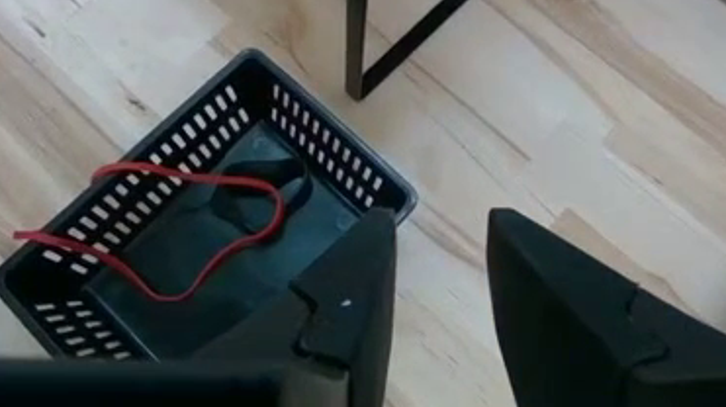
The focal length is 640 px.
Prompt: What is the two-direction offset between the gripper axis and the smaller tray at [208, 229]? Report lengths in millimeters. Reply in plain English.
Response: To center the smaller tray at [208, 229] on the tool axis, the gripper moves 102mm left and 112mm down.

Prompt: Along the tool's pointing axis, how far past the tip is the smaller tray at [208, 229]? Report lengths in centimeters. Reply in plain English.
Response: The axial distance from the jaws to the smaller tray at [208, 229] is 19.4cm.

